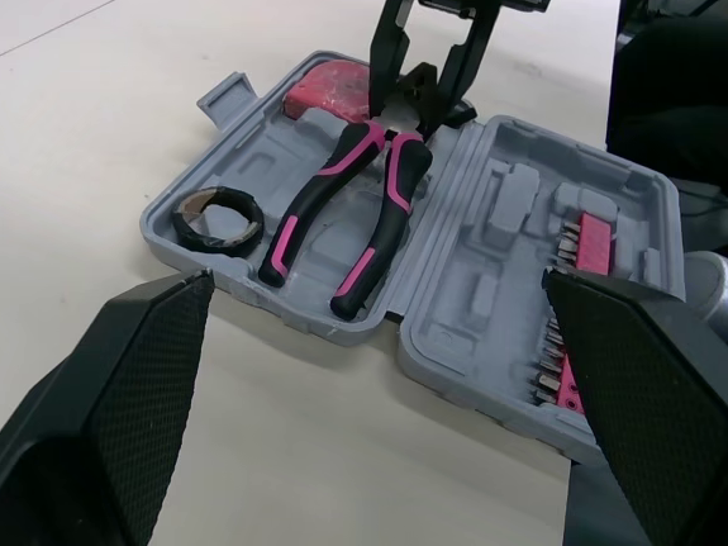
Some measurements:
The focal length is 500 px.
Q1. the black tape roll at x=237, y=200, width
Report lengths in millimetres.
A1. 43 millimetres

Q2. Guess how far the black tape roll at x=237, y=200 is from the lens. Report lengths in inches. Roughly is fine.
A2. 10 inches

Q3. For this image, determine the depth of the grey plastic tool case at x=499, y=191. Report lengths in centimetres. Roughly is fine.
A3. 28 centimetres

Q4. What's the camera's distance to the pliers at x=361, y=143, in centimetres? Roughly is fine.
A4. 25 centimetres

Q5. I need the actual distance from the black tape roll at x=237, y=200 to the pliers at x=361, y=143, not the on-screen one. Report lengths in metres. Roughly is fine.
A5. 0.07 metres

